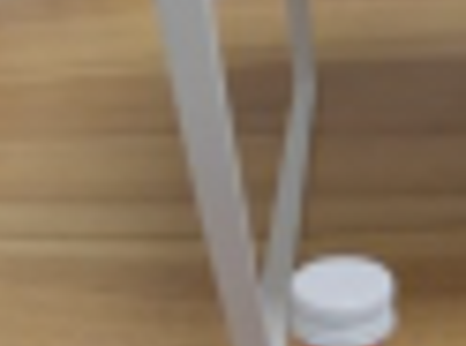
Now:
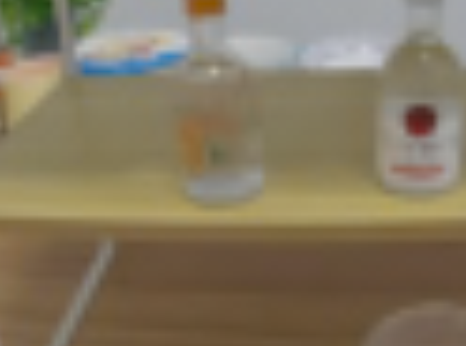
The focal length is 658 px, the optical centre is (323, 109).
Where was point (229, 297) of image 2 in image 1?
out of view
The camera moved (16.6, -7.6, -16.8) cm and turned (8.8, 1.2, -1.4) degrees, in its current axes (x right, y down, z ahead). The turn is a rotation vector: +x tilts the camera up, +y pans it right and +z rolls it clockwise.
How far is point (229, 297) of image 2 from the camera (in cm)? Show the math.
Same point in image 1: out of view, so can't triangulate
Estimated depth: about 47.9 cm
